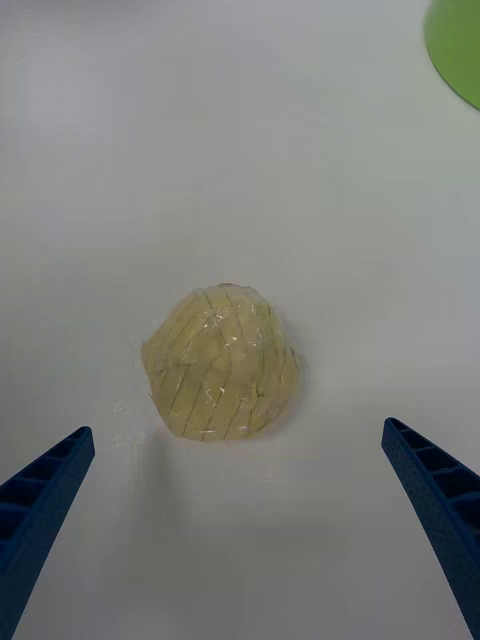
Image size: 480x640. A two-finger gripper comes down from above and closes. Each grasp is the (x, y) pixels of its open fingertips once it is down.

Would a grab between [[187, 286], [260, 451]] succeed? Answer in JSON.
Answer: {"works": true}

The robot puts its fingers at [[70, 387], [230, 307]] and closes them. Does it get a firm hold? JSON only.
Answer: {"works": false, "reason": "finger_hits_object"}

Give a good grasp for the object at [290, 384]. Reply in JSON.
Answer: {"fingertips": [[119, 384], [316, 349]]}

